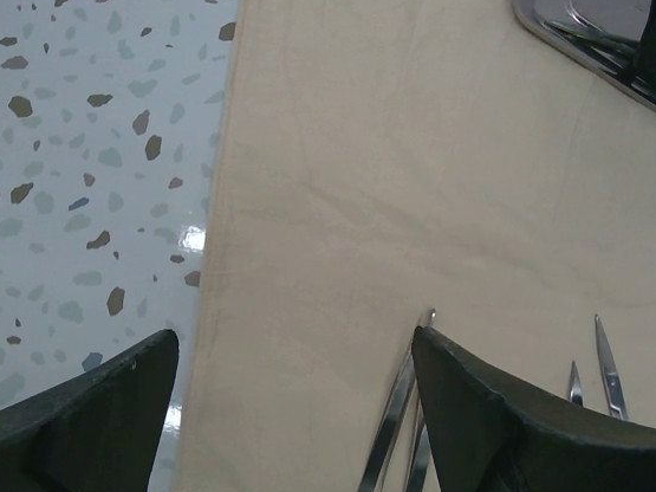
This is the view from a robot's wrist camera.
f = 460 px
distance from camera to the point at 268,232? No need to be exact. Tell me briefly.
It's roughly 13 inches from the lens.
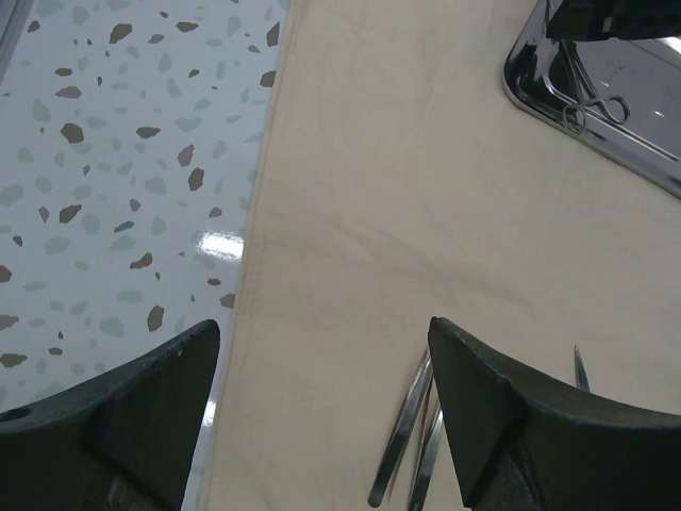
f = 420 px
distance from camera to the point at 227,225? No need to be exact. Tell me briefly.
It's roughly 14 inches from the lens.
